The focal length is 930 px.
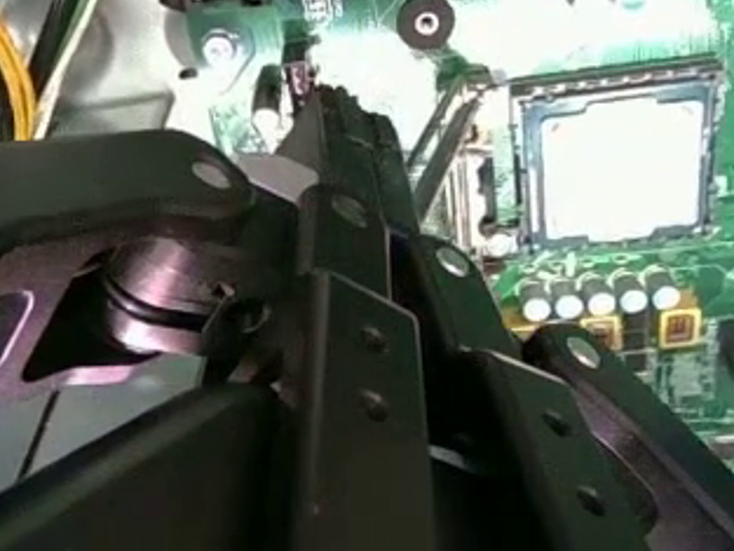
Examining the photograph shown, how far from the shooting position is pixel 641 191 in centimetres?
20.9

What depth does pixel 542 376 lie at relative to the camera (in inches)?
4.18

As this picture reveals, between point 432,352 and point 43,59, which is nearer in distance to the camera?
point 432,352

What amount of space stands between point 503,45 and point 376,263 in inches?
3.84

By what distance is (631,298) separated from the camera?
0.733 feet

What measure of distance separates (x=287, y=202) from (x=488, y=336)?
0.105ft

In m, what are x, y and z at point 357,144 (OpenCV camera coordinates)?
(-0.002, -0.021, 0.149)

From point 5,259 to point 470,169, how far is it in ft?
0.447

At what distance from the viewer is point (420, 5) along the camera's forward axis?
7.46 inches

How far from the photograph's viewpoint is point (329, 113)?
0.153 m

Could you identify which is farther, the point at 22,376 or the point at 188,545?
the point at 22,376

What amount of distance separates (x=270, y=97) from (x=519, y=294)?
7.8 cm

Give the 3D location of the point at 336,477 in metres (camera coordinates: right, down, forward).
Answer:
(-0.002, 0.016, 0.074)

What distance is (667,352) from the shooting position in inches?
9.59

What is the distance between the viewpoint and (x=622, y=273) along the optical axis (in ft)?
0.749

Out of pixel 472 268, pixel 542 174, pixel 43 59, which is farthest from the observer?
pixel 542 174

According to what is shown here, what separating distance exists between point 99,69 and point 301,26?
0.050 m

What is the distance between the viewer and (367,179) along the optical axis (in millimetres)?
140

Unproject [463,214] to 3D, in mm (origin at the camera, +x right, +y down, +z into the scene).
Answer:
(22, -14, 214)

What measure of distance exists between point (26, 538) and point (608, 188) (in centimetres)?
16.8

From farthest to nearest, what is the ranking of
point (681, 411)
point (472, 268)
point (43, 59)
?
point (681, 411) → point (43, 59) → point (472, 268)

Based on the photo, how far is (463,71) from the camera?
199mm

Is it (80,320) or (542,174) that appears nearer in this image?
(80,320)
